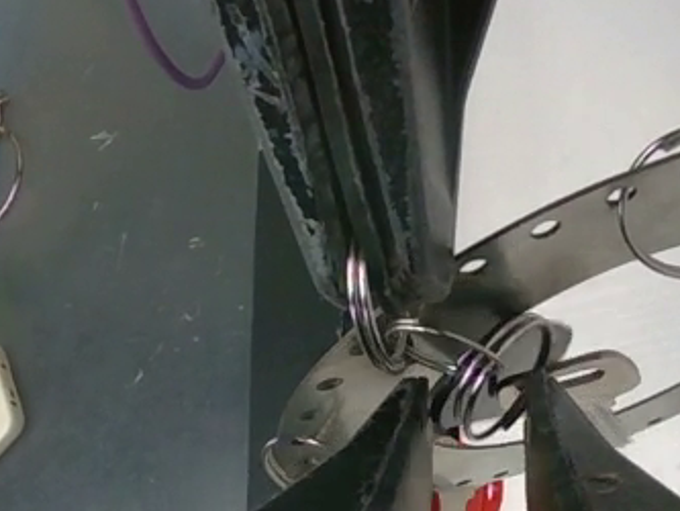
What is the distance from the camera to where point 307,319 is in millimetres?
494

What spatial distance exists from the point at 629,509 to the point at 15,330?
0.643 meters

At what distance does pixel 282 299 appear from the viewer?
0.512 m

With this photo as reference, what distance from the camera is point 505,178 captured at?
438 mm

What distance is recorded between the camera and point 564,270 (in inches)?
5.46

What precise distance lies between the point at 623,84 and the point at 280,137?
34.3cm

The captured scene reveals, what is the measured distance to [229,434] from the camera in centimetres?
51.0

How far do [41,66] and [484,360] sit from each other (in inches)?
26.89

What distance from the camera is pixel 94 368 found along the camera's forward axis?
1.978 ft

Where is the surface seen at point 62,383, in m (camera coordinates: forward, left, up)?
(0.622, 0.182, -0.086)

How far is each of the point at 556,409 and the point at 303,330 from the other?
37.7 centimetres

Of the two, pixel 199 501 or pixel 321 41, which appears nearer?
pixel 321 41

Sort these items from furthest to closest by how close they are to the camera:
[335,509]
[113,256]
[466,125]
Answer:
1. [113,256]
2. [466,125]
3. [335,509]

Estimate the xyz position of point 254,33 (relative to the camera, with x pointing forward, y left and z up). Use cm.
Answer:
(10.0, 0.9, 2.4)

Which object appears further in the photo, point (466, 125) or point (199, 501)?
point (199, 501)

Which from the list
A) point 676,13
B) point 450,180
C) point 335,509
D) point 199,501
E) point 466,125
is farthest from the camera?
point 199,501

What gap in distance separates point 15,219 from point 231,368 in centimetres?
27.8

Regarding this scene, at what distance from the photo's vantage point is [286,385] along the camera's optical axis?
49.2 cm

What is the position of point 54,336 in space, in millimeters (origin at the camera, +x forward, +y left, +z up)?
(641, 192, -56)

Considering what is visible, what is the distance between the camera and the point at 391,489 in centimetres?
9.6

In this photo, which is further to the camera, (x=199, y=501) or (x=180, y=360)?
(x=180, y=360)

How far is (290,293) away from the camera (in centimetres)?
51.0
